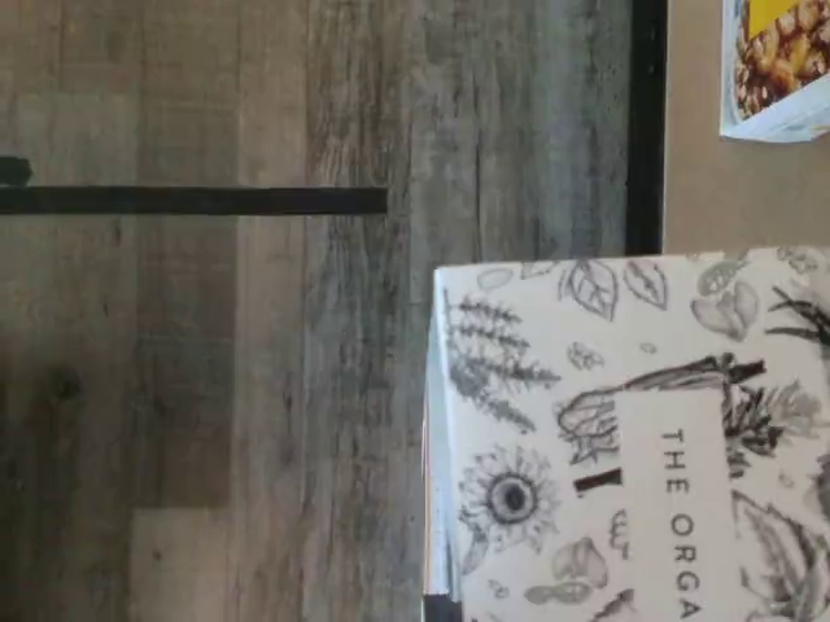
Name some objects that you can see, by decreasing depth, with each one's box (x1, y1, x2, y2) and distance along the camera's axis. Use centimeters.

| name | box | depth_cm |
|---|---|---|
| black metal bar | [0, 187, 386, 216] | 52.8 |
| black metal bar | [625, 0, 668, 255] | 52.3 |
| white food box | [720, 0, 830, 143] | 40.8 |

